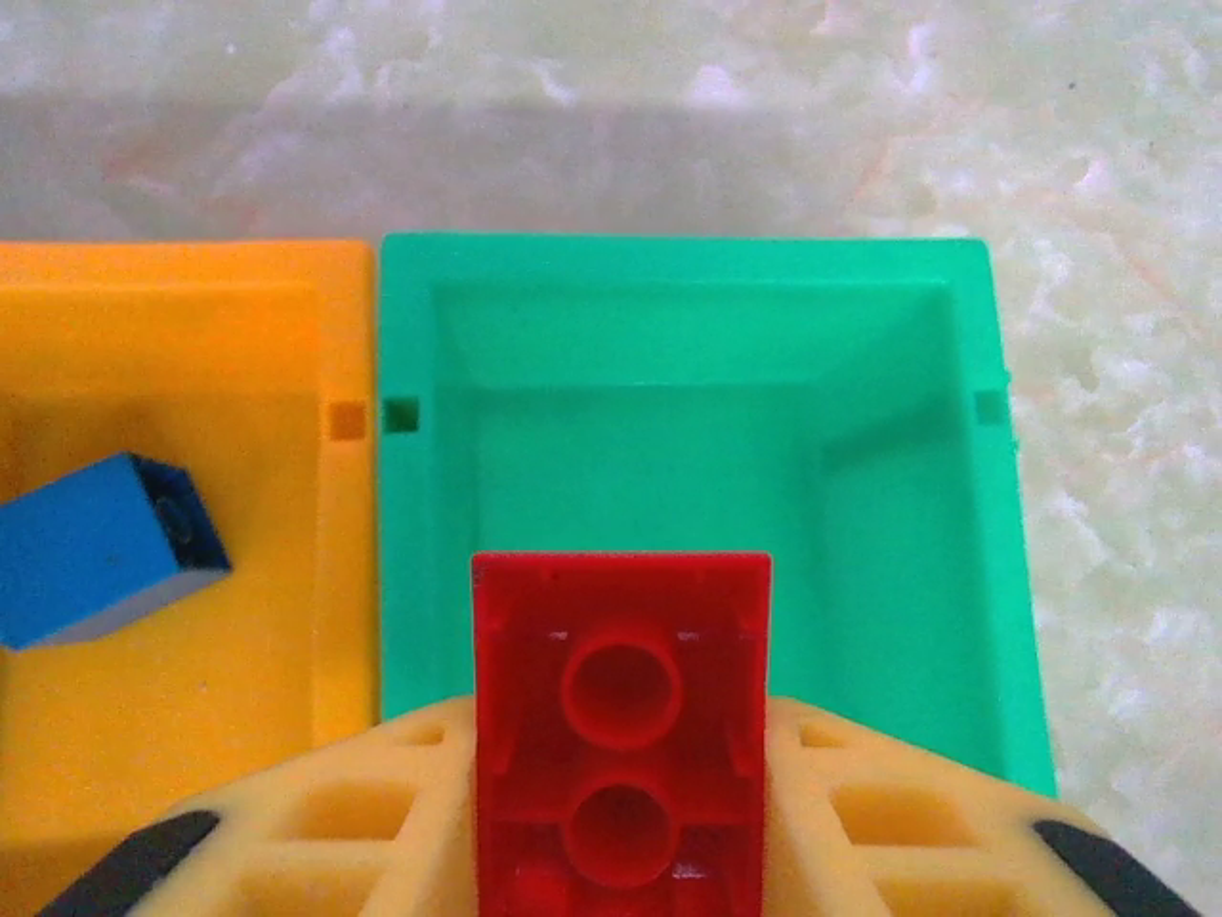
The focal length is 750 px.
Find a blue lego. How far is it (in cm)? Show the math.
Location: (96, 551)
Endpoints: (59, 481), (125, 623)
Size in pixels = sqrt((125 - 59)**2 + (623 - 481)**2) = 157 px
Physical size ~ 3.8 cm
Distance = focal length * physical size / size in pixels = 750 * 3.8 / 157 = 18.2 cm
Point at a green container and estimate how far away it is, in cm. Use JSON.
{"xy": [631, 268], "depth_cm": 14.3}
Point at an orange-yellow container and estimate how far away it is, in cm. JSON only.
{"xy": [174, 287], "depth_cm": 13.5}
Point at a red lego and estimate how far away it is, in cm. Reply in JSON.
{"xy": [621, 717], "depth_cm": 8.4}
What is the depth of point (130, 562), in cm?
16.8
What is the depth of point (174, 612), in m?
0.198
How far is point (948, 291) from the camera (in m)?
0.149
